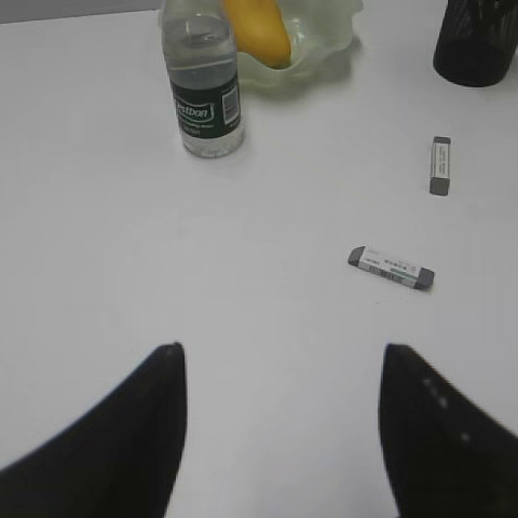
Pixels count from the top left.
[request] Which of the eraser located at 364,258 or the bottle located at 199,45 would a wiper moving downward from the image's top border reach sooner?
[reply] The bottle
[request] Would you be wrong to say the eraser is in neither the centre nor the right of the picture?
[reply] Yes
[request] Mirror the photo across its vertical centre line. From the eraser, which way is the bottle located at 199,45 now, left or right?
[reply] Right
